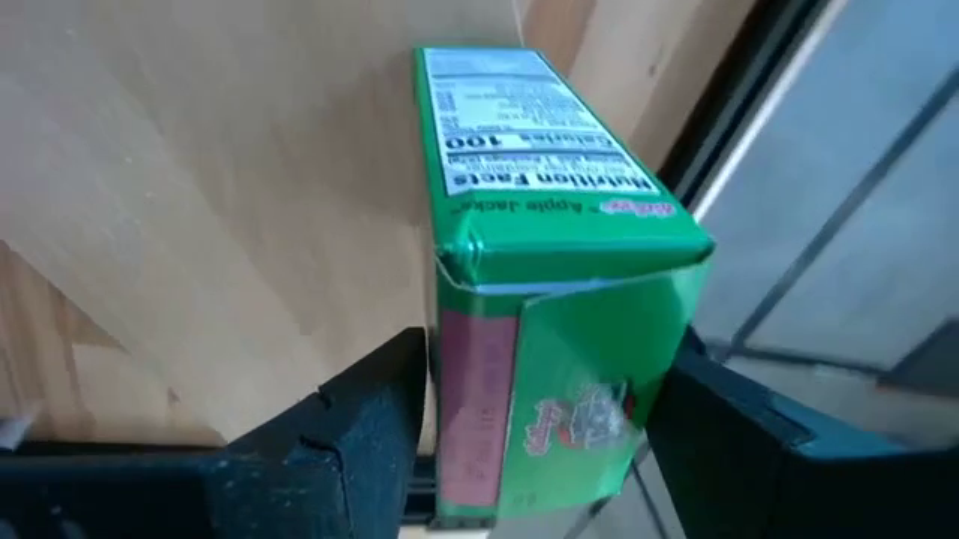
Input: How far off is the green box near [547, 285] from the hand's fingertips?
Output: Estimated at 4.4 cm.
